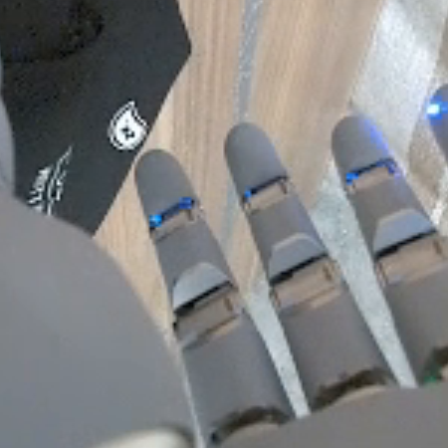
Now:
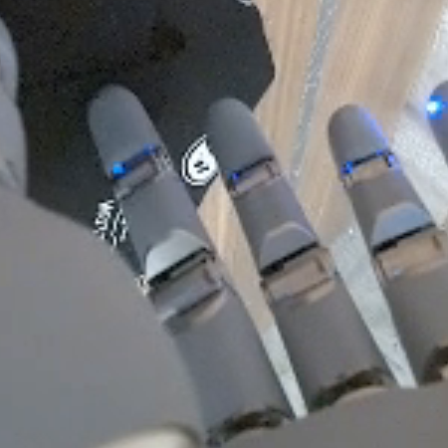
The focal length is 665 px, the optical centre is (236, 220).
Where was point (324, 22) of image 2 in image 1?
[251, 15]
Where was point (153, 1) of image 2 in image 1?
out of view
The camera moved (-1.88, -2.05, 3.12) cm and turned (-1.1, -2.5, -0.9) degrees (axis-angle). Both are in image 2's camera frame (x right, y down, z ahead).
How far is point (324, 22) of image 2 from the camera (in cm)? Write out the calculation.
In image 1: (251, 15)
Lens distortion: small, but non-square pixels can throw off triangulation
Depth ≈ 35.2 cm
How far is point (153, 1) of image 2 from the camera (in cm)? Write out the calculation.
In image 1: out of view, so can't triangulate
Depth ≈ 16.5 cm
